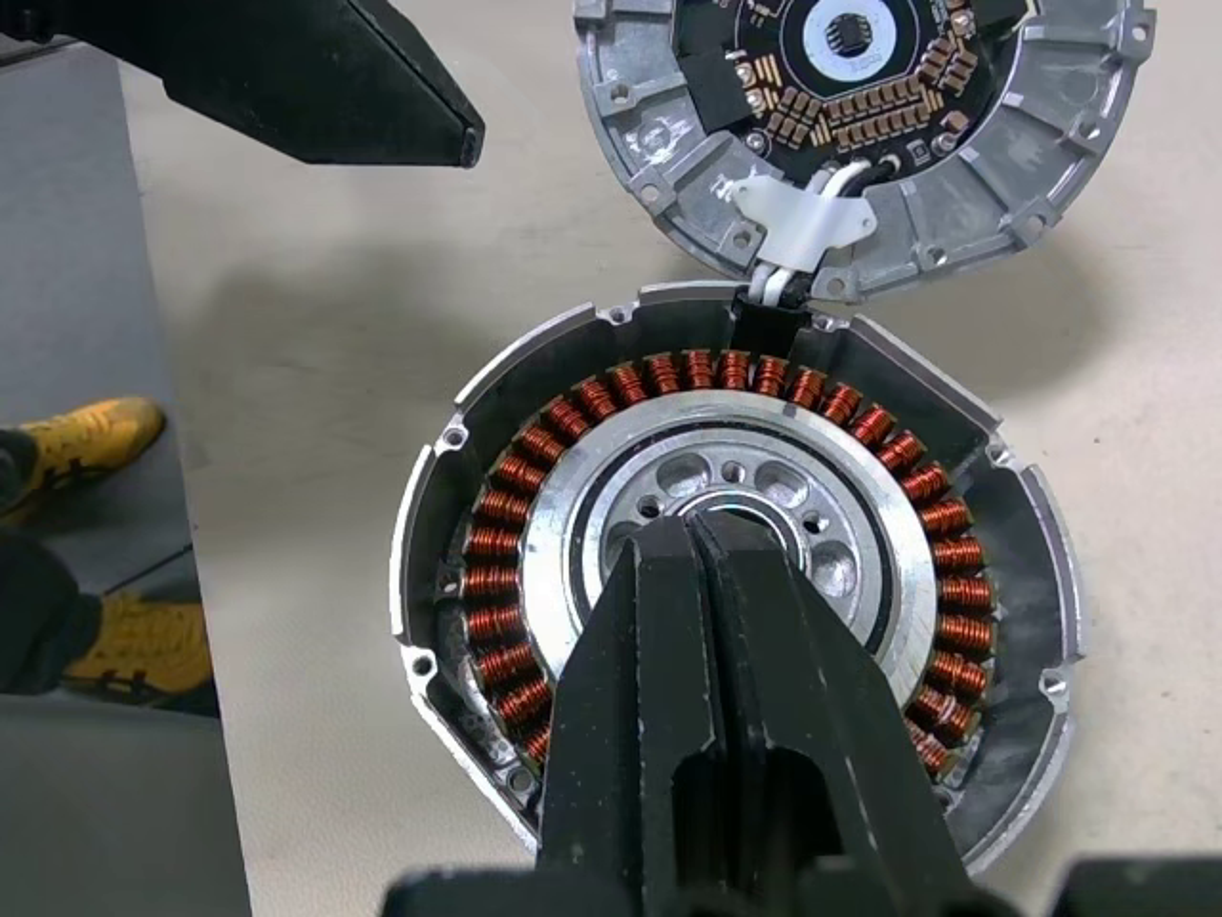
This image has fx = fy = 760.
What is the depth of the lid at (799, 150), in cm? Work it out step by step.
Real span ≈ 8.2 cm
Edges: (604, 150), (1106, 150)
Apparent span = 1106 − 604 = 502 px
Distance = focal length × real span ÷ apparent span = 760 × 8.2 ÷ 502 = 12.4 cm
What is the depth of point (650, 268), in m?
0.165
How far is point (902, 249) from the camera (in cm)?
12.5
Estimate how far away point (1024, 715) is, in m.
0.103
